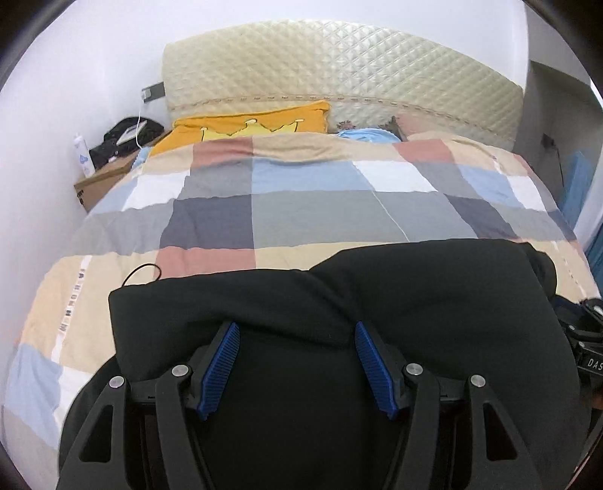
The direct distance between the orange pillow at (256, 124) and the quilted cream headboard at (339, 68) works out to 432 millimeters.
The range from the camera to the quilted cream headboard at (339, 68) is 654 millimeters.
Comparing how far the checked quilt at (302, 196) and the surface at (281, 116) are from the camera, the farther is the surface at (281, 116).
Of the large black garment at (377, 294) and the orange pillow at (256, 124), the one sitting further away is the orange pillow.
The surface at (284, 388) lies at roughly 103 millimeters from the camera.
